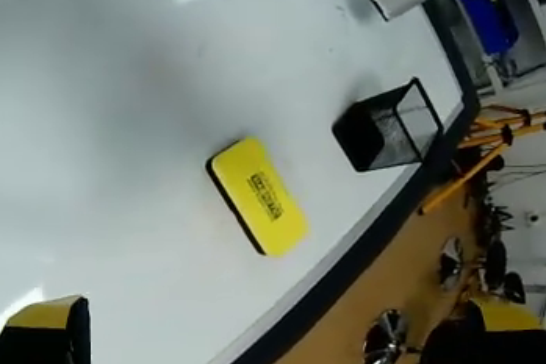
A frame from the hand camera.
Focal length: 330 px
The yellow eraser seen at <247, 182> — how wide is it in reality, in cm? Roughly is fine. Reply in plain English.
The yellow eraser seen at <247, 182> is approximately 5 centimeters in width.
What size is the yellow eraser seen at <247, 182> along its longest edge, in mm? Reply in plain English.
The physical length of the yellow eraser seen at <247, 182> comes to roughly 110 millimeters.
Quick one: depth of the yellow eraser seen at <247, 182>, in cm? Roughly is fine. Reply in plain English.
Along the camera's viewing axis, the yellow eraser seen at <247, 182> is 29 centimeters out.
